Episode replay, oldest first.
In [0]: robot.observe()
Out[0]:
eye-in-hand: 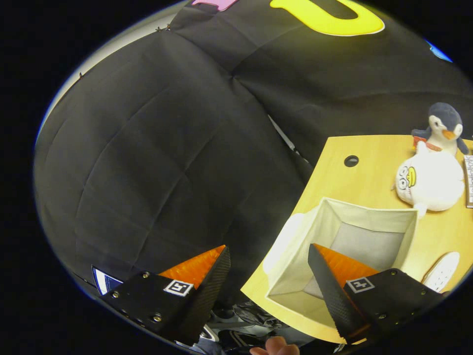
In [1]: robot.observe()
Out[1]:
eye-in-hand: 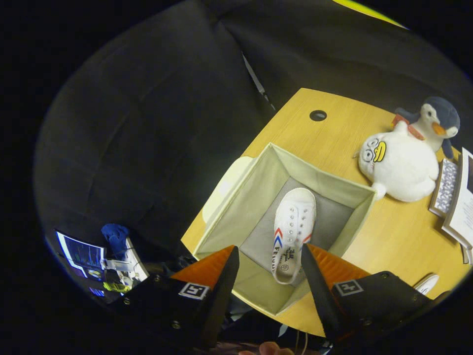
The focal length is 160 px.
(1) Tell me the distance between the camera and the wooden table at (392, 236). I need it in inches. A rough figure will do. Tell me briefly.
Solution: Around 8 inches.
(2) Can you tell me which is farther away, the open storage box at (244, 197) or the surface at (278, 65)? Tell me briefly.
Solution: That would be the surface at (278, 65).
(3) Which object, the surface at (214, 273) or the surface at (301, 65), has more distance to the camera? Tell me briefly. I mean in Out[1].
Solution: That's the surface at (301, 65).
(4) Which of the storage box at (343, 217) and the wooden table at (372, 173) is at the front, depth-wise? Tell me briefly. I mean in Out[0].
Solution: The storage box, I think.
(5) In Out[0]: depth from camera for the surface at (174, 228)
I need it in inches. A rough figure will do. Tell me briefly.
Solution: It's 28 inches away.
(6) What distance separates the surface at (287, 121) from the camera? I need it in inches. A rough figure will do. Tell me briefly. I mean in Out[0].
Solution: Approximately 33 inches.
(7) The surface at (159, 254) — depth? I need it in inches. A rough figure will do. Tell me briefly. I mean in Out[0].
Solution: Maybe 26 inches.
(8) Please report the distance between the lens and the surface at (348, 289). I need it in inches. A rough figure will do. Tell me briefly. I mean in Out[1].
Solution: The surface at (348, 289) sits about 2 inches away.
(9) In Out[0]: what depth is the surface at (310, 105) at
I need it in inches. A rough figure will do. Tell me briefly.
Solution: 24 inches, roughly.
